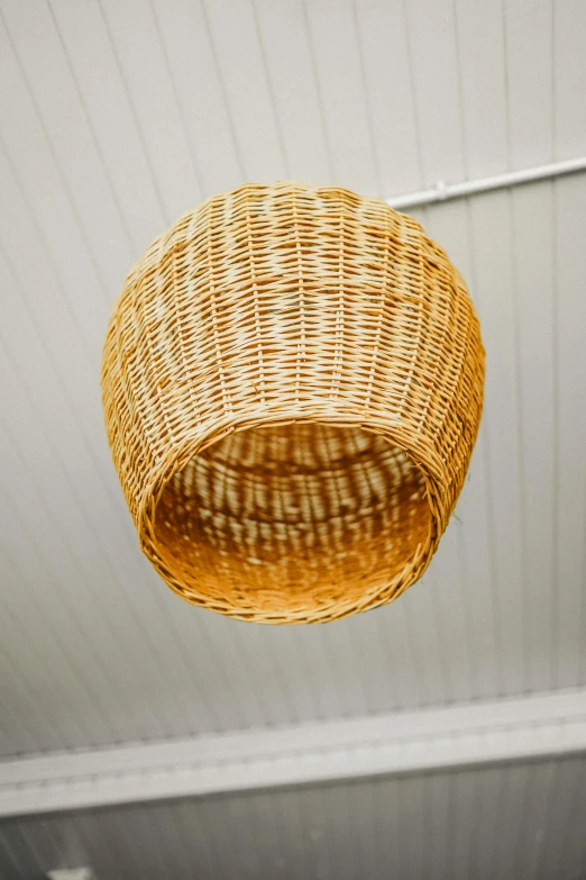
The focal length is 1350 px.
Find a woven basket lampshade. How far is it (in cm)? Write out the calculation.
Position in the image: (291, 402)
Endpoints: (281, 622), (301, 187)
Span in pixels = sqrt((301 - 281)**2 + (622 - 187)**2) = 435 px
Actual span ~ 42.0 cm
Depth = focal length * actual span / span in pixels = 1350 * 42.0 / 435 = 130.3 cm
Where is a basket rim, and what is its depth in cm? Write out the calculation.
Position in the image: (287, 615)
Endpoints: (139, 507), (440, 534)
Span in pixels = sqrt((440 - 139)**2 + (534 - 507)**2) = 302 px
Actual span ~ 28.6 cm
Depth = focal length * actual span / span in pixels = 1350 * 28.6 / 302 = 127.8 cm
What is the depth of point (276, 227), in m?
1.296
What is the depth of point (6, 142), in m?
1.799
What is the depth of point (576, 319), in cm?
195.1
